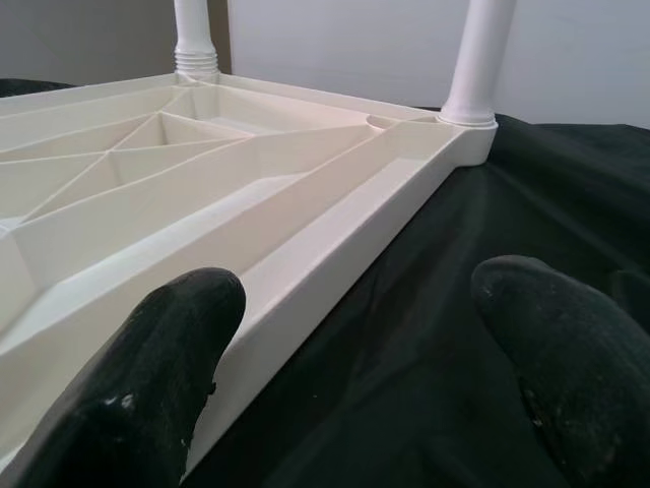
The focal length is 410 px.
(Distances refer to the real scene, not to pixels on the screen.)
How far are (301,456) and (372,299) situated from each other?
0.079 metres

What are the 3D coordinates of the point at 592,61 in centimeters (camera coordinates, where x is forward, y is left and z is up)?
(42.7, -27.9, 18.4)

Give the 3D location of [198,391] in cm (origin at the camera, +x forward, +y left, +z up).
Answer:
(7.4, 2.3, -2.8)

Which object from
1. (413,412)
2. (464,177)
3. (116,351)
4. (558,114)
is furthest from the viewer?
(558,114)

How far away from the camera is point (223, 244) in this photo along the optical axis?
0.176 metres

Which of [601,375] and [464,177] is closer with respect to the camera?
[601,375]

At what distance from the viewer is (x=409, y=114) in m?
0.320

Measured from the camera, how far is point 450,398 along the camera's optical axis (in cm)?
13.7

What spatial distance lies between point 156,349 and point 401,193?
0.167m

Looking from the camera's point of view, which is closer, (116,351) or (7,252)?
(116,351)

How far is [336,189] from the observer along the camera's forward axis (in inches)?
9.31

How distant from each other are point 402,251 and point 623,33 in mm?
387

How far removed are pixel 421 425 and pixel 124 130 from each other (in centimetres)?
29.3

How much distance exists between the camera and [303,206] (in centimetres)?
21.2

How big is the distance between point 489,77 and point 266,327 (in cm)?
24.8

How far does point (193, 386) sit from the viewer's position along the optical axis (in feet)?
0.233

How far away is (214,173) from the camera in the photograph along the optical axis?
0.791 ft

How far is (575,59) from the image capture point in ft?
1.410

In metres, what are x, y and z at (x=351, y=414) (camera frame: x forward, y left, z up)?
(0.131, -0.008, -0.056)

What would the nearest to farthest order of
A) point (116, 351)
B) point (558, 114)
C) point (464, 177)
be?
point (116, 351) → point (464, 177) → point (558, 114)

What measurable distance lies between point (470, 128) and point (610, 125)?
23.2cm

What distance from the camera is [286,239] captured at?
0.203 m

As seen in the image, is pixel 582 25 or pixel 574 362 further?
pixel 582 25
